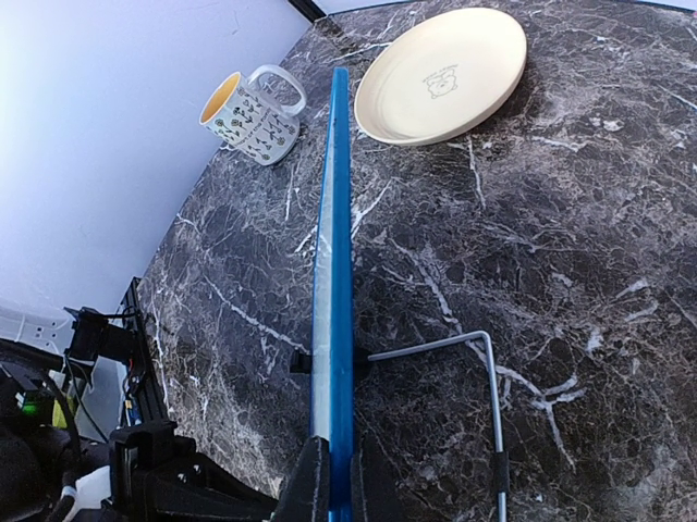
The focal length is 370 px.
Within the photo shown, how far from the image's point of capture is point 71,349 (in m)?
0.476

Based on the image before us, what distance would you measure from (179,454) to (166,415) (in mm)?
307

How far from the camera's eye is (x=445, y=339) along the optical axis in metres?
0.254

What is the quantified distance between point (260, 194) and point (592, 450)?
47.7 centimetres

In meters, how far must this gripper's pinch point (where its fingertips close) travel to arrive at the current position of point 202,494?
0.134

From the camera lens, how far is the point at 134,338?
59.7 cm

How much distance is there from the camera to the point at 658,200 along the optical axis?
181 millimetres

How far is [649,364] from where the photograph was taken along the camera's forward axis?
15.7 cm

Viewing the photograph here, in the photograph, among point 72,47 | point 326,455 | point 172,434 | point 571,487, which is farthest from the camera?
point 72,47

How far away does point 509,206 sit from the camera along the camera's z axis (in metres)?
0.259

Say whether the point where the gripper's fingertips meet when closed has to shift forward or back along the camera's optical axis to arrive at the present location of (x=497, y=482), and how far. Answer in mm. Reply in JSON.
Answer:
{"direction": "forward", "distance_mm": 96}

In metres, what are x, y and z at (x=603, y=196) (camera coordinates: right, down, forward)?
(0.183, -0.045, 0.210)

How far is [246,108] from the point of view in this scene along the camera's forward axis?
0.434 m

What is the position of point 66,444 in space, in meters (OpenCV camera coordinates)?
(-0.185, 0.125, 0.186)

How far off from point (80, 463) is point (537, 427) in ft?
0.946

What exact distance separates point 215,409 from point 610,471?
1.276ft

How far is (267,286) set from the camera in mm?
415

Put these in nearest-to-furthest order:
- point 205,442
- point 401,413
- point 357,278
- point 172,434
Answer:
point 172,434 → point 401,413 → point 357,278 → point 205,442

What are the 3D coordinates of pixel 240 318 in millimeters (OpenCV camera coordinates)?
(-117, 67, 428)

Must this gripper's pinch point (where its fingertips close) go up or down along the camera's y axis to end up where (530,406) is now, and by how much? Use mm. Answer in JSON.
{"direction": "down", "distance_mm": 37}

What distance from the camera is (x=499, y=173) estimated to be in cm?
27.5

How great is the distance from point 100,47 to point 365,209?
620mm

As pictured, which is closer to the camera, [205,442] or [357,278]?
[357,278]

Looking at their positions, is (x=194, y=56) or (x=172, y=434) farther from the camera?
(x=194, y=56)

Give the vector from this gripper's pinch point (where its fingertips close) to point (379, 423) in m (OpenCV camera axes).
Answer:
(0.030, 0.069, 0.166)

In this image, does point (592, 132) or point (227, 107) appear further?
point (227, 107)

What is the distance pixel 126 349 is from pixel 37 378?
15.06 inches
